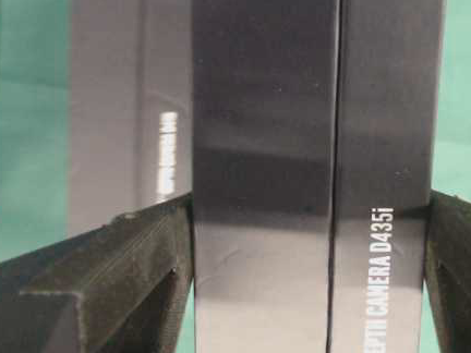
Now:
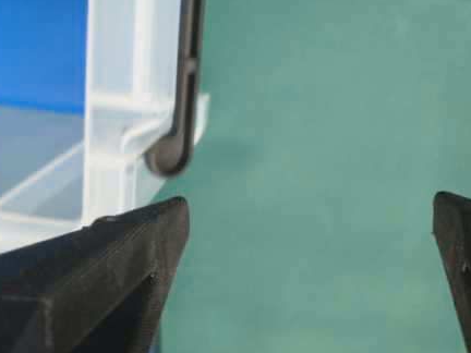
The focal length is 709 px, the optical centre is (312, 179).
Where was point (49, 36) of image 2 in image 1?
out of view
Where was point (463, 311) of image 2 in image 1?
on the gripper
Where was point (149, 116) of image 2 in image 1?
out of view
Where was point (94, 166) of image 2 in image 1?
out of view
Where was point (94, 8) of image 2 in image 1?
out of view
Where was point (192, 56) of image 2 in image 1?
out of view
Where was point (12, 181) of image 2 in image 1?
out of view
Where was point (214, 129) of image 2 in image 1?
out of view
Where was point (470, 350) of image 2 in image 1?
on the gripper
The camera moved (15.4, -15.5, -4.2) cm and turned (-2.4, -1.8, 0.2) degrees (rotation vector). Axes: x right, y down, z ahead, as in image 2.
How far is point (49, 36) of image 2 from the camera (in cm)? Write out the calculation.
Same point in image 1: out of view, so can't triangulate
Depth ~ 37.4 cm
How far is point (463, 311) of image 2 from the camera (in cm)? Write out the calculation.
Same point in image 1: it moves with the camera, so can't triangulate
Depth ~ 13.4 cm
